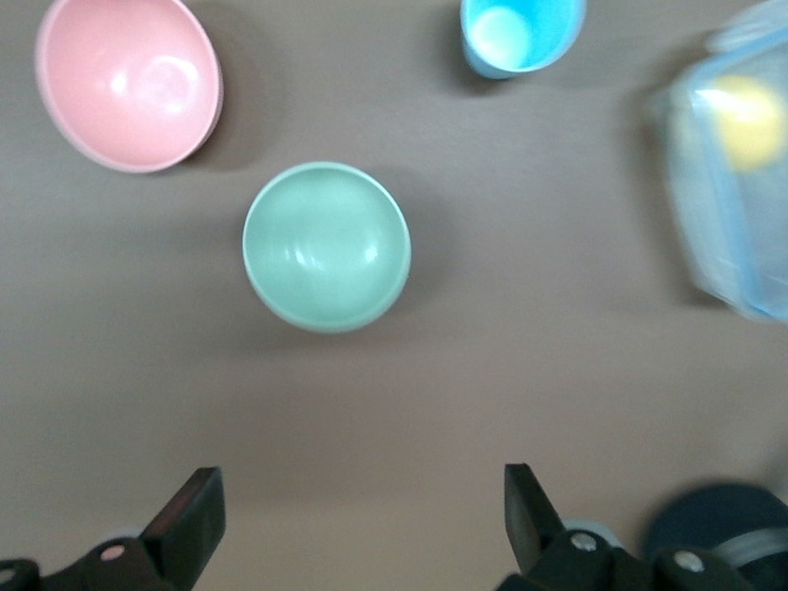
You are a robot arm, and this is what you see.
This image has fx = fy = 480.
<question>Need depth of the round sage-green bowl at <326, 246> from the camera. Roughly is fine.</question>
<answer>Somewhere near 17 in.</answer>
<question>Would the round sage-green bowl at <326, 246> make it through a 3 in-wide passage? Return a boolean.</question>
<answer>false</answer>
